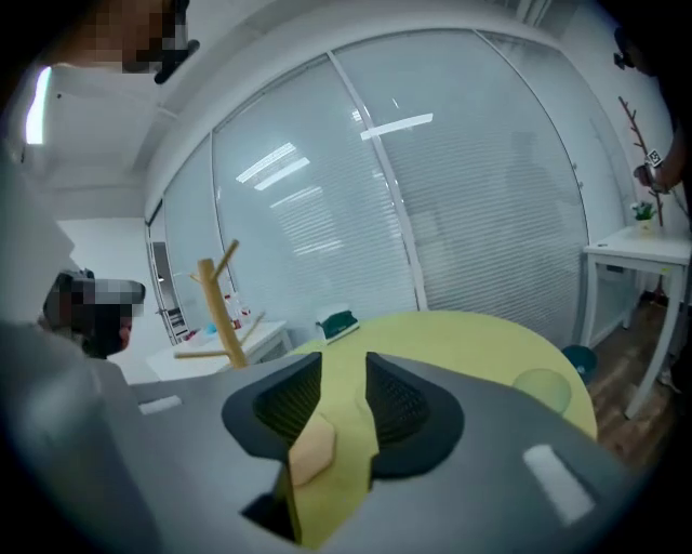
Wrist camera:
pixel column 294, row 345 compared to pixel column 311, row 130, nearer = Pixel column 311, row 130
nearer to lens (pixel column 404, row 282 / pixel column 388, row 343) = Pixel column 388, row 343
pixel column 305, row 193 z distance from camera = 74.2 centimetres
